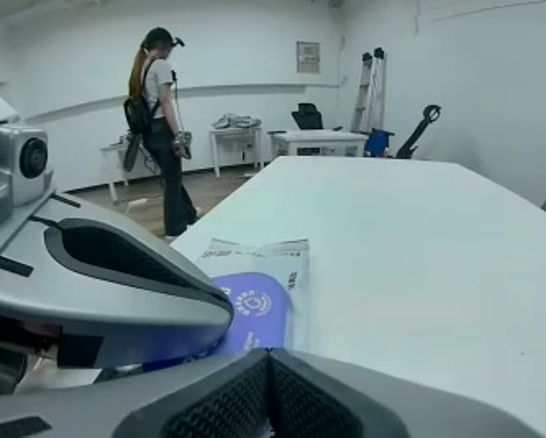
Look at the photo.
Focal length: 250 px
Less than 8 ft from the camera: is that where the surface at (325, 73) is?
(A) Yes (B) No

B

Seen from the camera, which is farther off, the surface at (205, 158) or the surface at (163, 222)?
(A) the surface at (205, 158) (B) the surface at (163, 222)

A

In this photo, does the surface at (354, 36) lie less than 20 ft from the point the shot was taken from?
(A) Yes (B) No

A

So how far away from us is the surface at (295, 7) in this picture?
(A) 6.7 ft (B) 11.2 ft

B

What's the range from the camera to the surface at (207, 99)?
(A) 6.3 ft (B) 12.0 ft

B

How far from the camera would you say the surface at (230, 100) is?
(A) 5.9 ft (B) 1.4 ft (C) 12.4 ft (D) 2.8 ft

C

How far are the surface at (205, 158) and the surface at (325, 73) from each other?
(A) 13.5 ft (B) 8.6 ft

B

